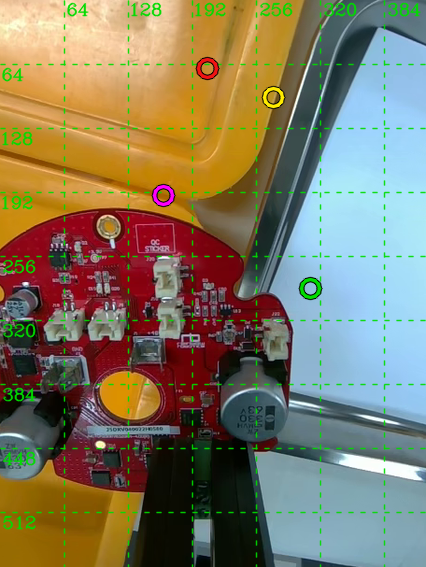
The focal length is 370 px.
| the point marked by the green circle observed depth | 23 centimeters |
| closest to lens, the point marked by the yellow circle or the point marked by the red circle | the point marked by the yellow circle |
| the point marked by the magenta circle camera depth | 14 centimeters |
